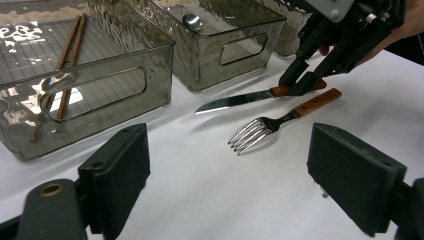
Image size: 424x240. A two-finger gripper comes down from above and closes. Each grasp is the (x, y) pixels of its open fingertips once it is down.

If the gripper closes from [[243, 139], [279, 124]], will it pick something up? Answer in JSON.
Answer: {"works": false, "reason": "slips"}

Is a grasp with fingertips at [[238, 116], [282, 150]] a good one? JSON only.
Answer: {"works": true}

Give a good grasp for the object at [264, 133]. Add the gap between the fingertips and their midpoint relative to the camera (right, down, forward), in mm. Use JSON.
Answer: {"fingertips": [[249, 117], [272, 148]], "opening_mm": 47, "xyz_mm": [54, 14, 242]}

